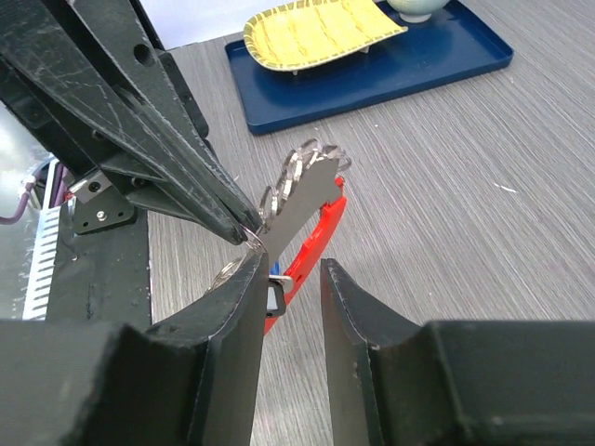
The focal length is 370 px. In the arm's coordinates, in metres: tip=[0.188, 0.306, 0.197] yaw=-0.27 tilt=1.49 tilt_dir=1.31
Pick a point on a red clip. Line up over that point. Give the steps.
Red clip: at (331, 213)
Going straight down, the gripper lands at: (317, 372)
Error right in the picture ~ 0.017 m
Error up in the picture ~ 0.038 m
Picture right, in the arm's axes = (cos(yaw), sin(yaw)) = (cos(-0.27), sin(-0.27)) = (0.964, -0.267)
Picture up, in the arm's axes = (-sin(yaw), cos(yaw)) = (0.267, 0.964)
Move = error right * picture right + error up * picture up = 0.017 * (0.964, -0.267) + 0.038 * (0.267, 0.964) = (0.027, 0.032) m
New position = tip + move = (0.188, 0.306) + (0.027, 0.032) = (0.215, 0.338) m
Distance to move = sqrt(0.027**2 + 0.032**2) = 0.042 m
Lined up before the move (within 0.02 m)? 0.042 >= 0.02, so no
